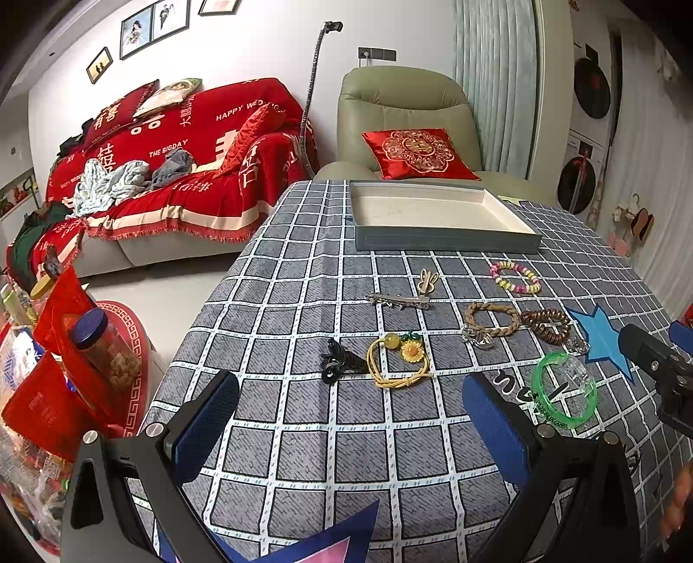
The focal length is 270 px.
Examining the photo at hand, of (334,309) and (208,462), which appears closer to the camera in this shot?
(208,462)

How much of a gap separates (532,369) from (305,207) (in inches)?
16.24

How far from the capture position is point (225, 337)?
226 millimetres

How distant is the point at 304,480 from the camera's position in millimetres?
137

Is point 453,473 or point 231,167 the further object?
point 231,167

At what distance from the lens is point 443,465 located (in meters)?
0.140

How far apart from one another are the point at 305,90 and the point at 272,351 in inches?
69.79

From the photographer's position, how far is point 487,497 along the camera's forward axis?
117mm

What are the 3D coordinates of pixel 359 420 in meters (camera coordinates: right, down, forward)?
(0.007, 0.086, 0.171)

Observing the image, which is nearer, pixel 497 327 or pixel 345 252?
pixel 497 327

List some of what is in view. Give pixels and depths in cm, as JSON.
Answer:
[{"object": "small gold clip", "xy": [427, 277], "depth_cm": 29.1}]

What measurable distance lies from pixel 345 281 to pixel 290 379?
0.419ft

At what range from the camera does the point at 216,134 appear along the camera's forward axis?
1226 millimetres

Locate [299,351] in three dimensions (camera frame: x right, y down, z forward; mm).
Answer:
(-42, 47, 219)

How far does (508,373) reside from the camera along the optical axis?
0.192 m

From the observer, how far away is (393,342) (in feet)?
0.704

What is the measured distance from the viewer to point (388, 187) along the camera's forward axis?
1.576ft

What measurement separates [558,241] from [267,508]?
1.882ft
